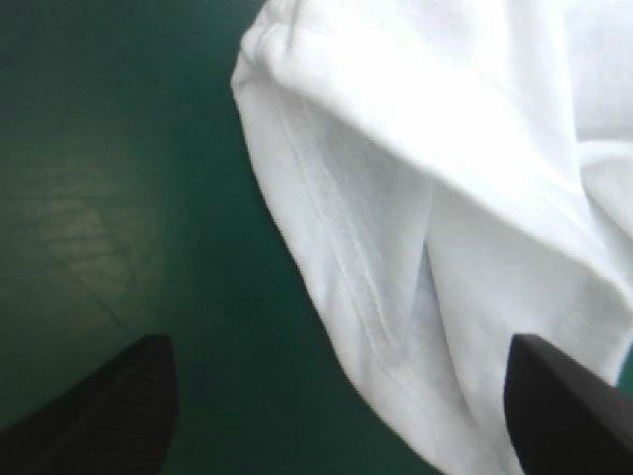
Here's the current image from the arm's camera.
In the image seen by the wrist camera, must the arm shift upward or downward to aim at the white cloth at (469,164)?
=> up
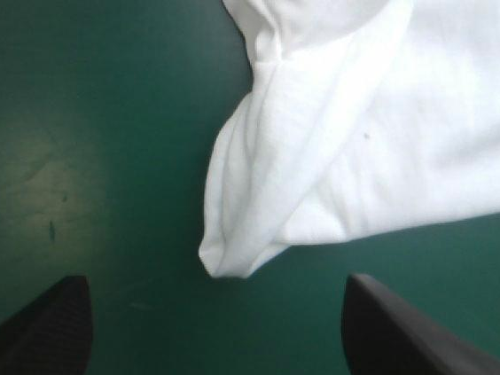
In the image seen by the wrist camera, must the arm shift upward or downward to aim at the white cloth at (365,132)?
=> up
